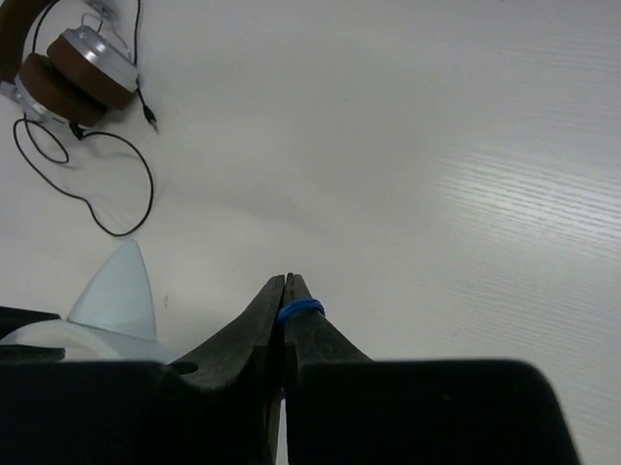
Depth of pixel x=77, y=90 minus depth of pixel x=441, y=210?
Options: 0.9 inches | 1.5 inches | 3.8 inches | 2.4 inches
2.4 inches
Can you tell me whether pixel x=179, y=204 or pixel x=187, y=372 is closer to the camera?
Options: pixel x=187, y=372 | pixel x=179, y=204
pixel x=187, y=372
Say how far pixel x=111, y=194 is from pixel x=74, y=177.
Options: 3.4 inches | 2.1 inches
2.1 inches
What depth does the camera see pixel x=74, y=177 at?
Options: 34.5 inches | 17.5 inches
17.5 inches
Camera distance of pixel x=12, y=164?
Options: 18.6 inches | 12.7 inches
18.6 inches
Is the separation between pixel x=111, y=194 and the camera under 20 inches?
Options: No | Yes
Yes
Next, the distance between pixel x=77, y=90 and pixel x=12, y=164.
Options: 3.7 inches | 5.8 inches
5.8 inches
